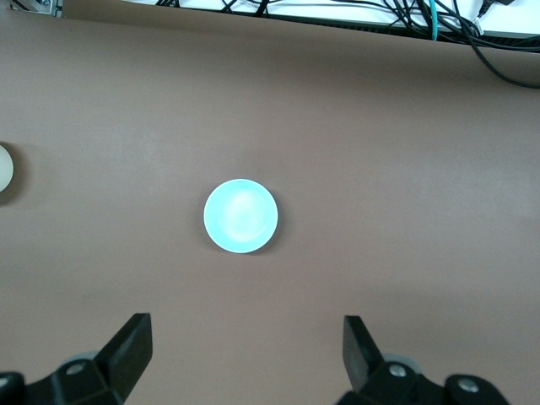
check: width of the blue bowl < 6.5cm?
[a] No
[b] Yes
[a] No
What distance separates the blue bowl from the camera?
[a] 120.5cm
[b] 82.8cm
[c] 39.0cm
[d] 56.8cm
[d] 56.8cm
